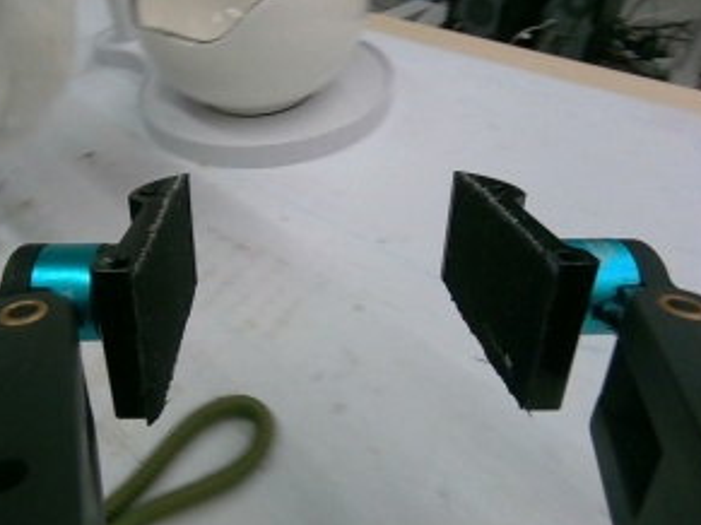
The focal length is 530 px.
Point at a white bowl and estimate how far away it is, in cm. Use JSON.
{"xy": [249, 20], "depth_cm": 24.5}
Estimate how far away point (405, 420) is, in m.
0.180
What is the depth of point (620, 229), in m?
0.237
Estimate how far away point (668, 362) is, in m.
0.063
